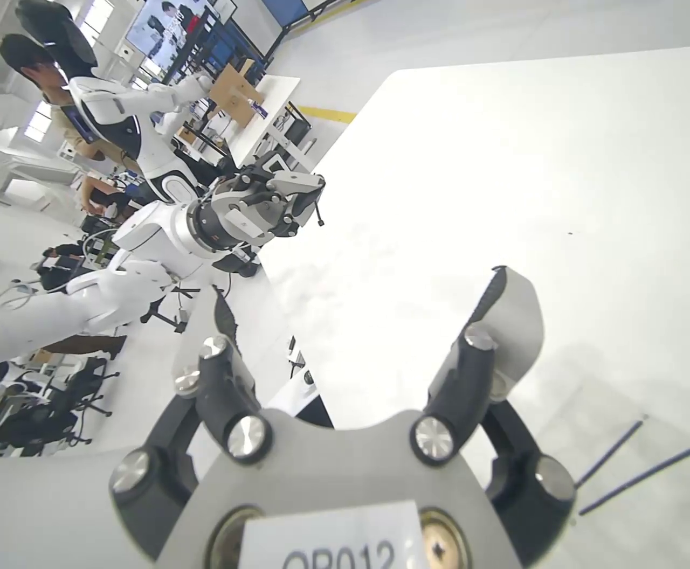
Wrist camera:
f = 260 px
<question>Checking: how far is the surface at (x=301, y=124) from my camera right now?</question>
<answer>about 2.38 m</answer>
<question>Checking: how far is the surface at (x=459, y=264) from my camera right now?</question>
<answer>about 0.31 m</answer>
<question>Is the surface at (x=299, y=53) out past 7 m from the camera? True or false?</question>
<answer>false</answer>
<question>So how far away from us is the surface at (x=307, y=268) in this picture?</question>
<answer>about 0.50 m</answer>
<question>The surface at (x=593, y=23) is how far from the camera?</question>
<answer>about 0.99 m</answer>
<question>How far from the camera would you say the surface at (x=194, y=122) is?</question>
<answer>about 2.17 m</answer>
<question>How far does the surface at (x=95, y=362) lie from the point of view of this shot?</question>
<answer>about 3.22 m</answer>
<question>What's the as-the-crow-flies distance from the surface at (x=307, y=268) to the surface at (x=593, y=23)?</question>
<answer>about 1.57 m</answer>
